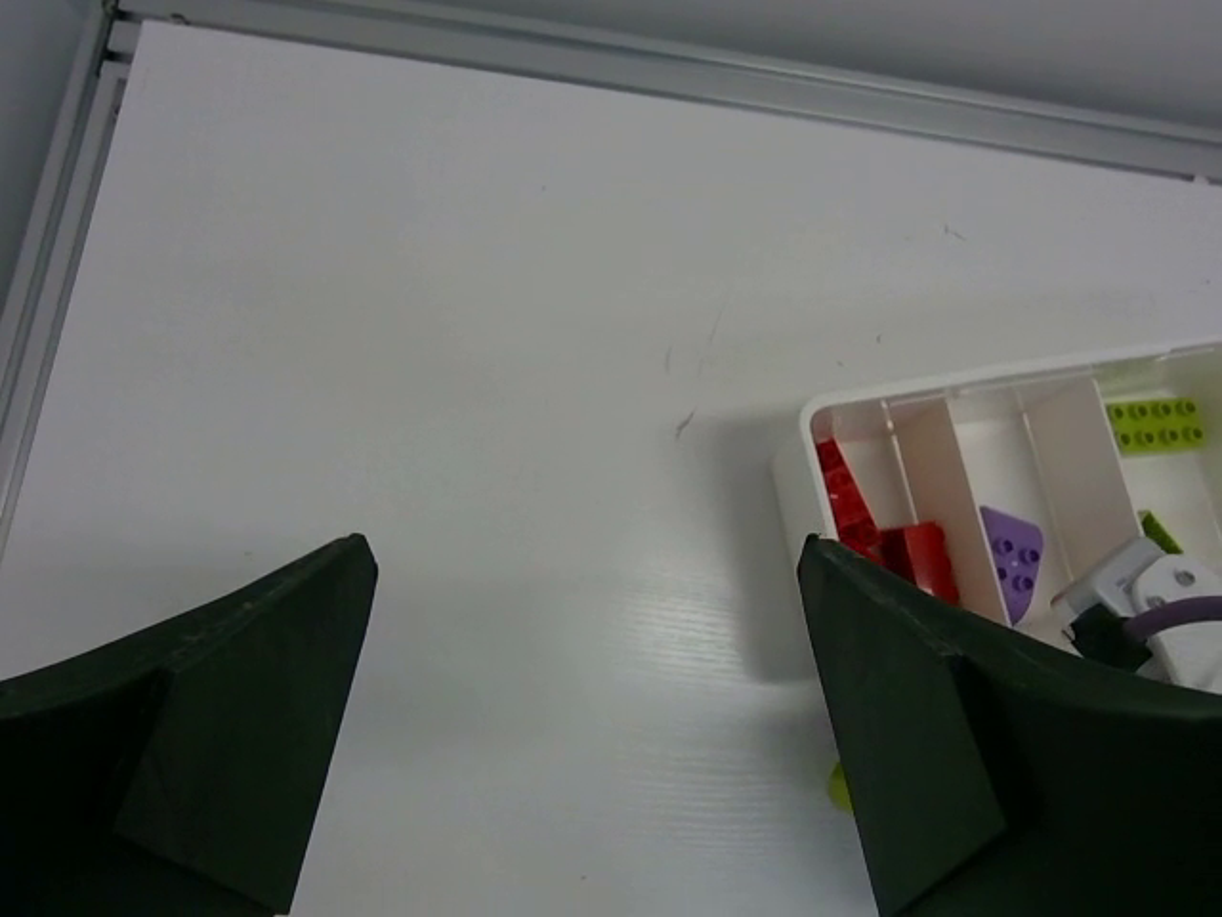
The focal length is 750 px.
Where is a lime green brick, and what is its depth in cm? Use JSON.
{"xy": [1165, 425], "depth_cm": 44.5}
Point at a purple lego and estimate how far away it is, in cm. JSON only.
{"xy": [1016, 539], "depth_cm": 41.5}
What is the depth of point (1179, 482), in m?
0.456
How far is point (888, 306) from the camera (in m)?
0.464
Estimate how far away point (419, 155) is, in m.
0.452
